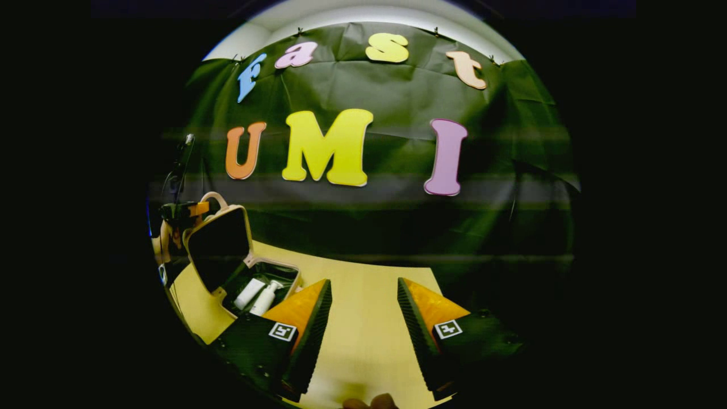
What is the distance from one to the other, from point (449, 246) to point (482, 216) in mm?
221

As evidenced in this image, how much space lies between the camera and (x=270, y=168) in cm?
77.9

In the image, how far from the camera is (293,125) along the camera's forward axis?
2.191 feet

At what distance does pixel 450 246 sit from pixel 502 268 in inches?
16.78

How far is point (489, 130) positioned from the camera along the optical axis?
1.848 ft

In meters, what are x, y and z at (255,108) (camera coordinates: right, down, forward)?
(-0.560, -0.698, 0.716)

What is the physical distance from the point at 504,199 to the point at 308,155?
914mm

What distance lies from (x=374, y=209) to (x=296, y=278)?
0.410 meters

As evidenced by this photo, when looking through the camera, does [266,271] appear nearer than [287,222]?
Yes

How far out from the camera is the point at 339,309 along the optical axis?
1.750 feet

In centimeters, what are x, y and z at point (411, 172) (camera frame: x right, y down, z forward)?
(19.1, -19.9, 63.2)

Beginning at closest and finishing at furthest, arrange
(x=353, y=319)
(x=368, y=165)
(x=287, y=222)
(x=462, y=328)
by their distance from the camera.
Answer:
(x=462, y=328) → (x=353, y=319) → (x=368, y=165) → (x=287, y=222)

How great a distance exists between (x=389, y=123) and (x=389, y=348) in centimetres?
82.4

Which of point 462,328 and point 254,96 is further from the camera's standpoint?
point 254,96

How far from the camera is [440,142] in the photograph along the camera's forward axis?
1.904ft

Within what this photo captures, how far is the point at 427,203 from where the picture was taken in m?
0.680

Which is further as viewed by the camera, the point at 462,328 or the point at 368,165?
the point at 368,165

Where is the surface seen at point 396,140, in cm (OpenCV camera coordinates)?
(13.7, -32.8, 60.1)

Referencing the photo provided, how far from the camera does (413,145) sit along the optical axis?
1.965 feet

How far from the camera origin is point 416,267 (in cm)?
82.3

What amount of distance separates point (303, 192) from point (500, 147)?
913 mm

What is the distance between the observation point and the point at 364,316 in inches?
20.32

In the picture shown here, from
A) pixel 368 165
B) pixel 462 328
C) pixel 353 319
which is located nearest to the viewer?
pixel 462 328
